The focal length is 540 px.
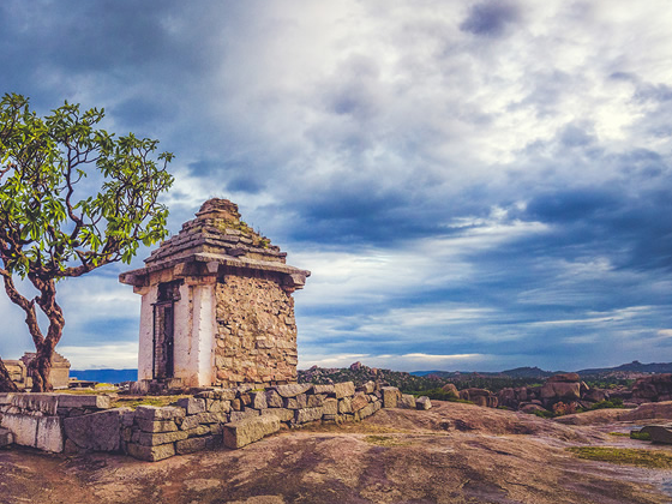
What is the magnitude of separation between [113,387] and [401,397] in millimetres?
10234

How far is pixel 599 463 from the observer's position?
9.49 m

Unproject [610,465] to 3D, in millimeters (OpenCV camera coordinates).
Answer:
(4310, 3462, 9429)

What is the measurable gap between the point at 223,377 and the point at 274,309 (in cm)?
290

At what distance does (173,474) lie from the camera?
8479 millimetres

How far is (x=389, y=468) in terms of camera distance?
7.99 metres

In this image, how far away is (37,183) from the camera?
1368cm

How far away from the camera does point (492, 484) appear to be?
746 cm

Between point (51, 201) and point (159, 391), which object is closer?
point (51, 201)

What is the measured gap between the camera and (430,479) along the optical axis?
7.62 meters

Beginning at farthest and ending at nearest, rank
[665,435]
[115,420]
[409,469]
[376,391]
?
[376,391] → [665,435] → [115,420] → [409,469]

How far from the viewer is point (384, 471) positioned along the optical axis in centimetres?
792

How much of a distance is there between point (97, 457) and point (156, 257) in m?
9.06

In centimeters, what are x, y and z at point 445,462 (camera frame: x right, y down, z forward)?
(153, 308, 812)

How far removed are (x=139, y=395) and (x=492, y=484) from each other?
467 inches

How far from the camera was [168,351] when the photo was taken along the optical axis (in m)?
16.9

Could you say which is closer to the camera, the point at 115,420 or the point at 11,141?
the point at 115,420

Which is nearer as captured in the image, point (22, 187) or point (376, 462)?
point (376, 462)

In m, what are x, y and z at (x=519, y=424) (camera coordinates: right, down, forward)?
(4.83, 4.74, 15.57)

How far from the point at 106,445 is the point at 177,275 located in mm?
7284

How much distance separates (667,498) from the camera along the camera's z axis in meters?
7.38

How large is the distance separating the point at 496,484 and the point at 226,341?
10.3 meters

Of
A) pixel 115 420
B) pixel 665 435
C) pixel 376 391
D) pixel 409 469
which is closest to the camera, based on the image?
pixel 409 469
